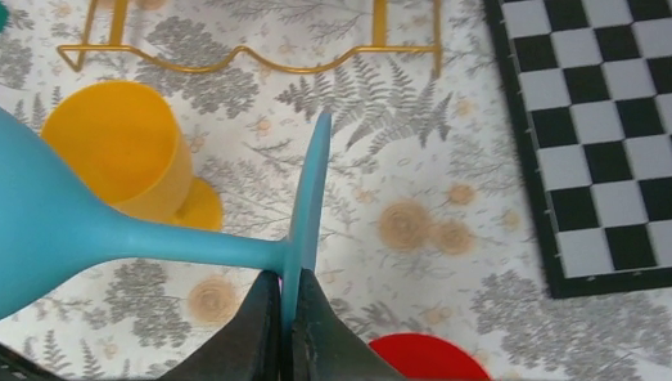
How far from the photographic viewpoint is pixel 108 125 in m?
0.35

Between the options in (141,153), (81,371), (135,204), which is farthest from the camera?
(81,371)

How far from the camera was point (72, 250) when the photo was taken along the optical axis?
132 mm

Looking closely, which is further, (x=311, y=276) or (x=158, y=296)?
(x=158, y=296)

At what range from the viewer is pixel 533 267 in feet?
1.53

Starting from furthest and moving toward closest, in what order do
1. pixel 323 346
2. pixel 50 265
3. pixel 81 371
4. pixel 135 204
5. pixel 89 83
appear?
pixel 89 83 → pixel 81 371 → pixel 135 204 → pixel 50 265 → pixel 323 346

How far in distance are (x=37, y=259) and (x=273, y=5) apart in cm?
46.0

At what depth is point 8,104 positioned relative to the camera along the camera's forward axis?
0.51 m

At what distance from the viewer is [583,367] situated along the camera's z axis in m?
0.44

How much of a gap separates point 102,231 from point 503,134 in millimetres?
423

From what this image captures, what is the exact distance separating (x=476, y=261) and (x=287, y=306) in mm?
373

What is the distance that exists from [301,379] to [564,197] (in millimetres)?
429

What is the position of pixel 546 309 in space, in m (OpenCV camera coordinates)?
(0.167, 0.095, 0.454)

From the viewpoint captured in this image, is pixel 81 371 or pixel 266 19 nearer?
pixel 81 371

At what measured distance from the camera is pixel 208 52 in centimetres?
52.6

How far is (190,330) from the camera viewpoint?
44.5 centimetres

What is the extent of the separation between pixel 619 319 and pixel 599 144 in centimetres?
14.2

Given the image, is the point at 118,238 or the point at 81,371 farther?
the point at 81,371

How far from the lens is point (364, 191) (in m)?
0.48

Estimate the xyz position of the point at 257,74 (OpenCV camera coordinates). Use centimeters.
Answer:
(-7.4, -10.8, 51.9)

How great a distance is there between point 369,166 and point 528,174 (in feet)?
0.43

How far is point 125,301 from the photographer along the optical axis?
0.45 meters

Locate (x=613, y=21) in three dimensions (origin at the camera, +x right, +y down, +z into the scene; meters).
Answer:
(0.243, -0.148, 0.514)
